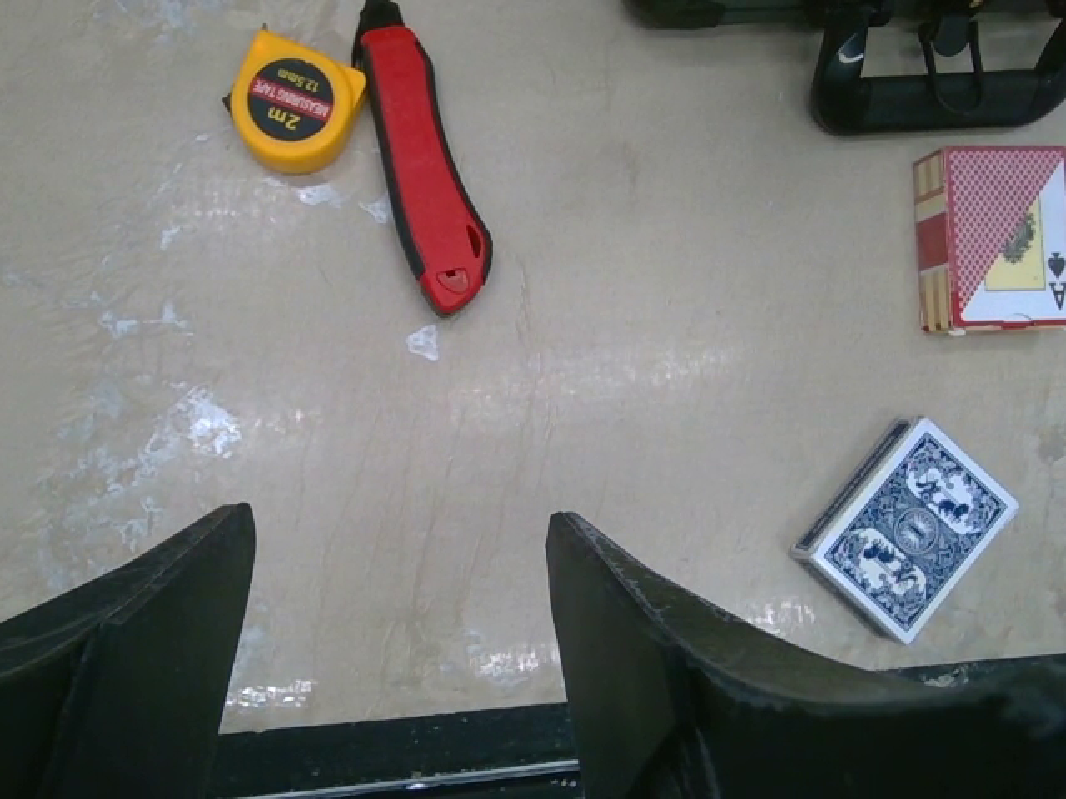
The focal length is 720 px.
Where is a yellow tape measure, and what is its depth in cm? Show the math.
Position in the image: (295, 95)
Edge pixels: (235, 83), (349, 134)
Size in pixels = √((349 - 235)² + (134 - 83)²) = 125 px
Real size ≈ 5.7 cm
Distance = focal length · real size / size in pixels = 720 · 5.7 / 125 = 32.8 cm
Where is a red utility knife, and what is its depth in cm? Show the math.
Position in the image: (443, 233)
Edge pixels: (384, 165), (447, 144)
Size in pixels = √((447 - 384)² + (165 - 144)²) = 66 px
Real size ≈ 3.1 cm
Distance = focal length · real size / size in pixels = 720 · 3.1 / 66 = 33.8 cm
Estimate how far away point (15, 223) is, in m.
0.342
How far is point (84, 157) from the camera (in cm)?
34.6
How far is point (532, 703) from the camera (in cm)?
34.7
